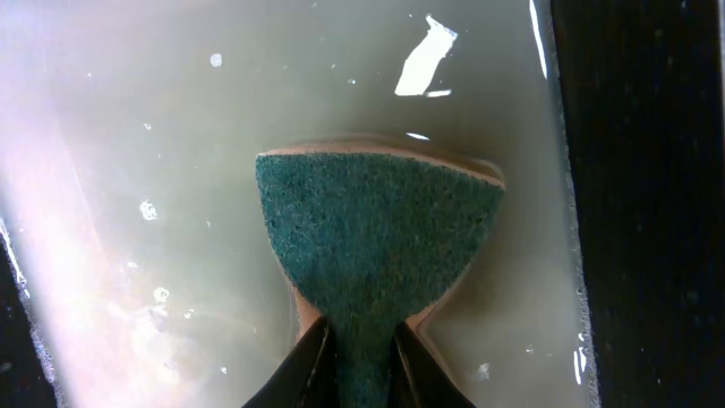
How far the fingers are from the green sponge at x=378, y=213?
1.3 inches
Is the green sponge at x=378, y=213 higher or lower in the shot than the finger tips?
higher
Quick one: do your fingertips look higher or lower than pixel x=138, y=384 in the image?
higher
